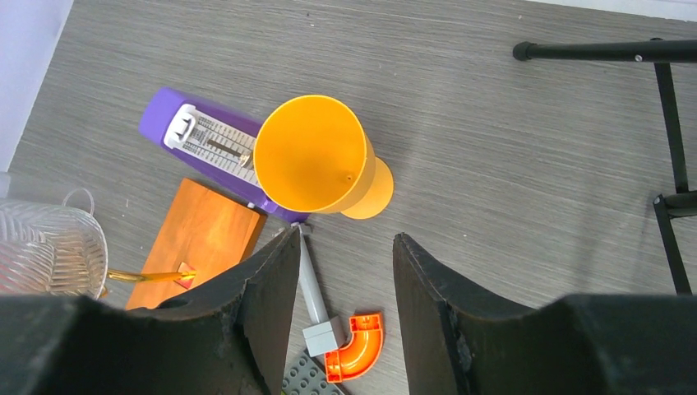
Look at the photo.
Give the depth of the purple metronome at pixel (205,144) relative to the camera.
a) 66 mm b) 134 mm c) 269 mm
Answer: c) 269 mm
I'd like the distance from the camera to the point at (227,310).
a) 68 mm b) 123 mm
Answer: a) 68 mm
I'd like to know which is nearer the camera: the point at (630,162) or the point at (548,367).
a) the point at (548,367) b) the point at (630,162)
Answer: a) the point at (548,367)
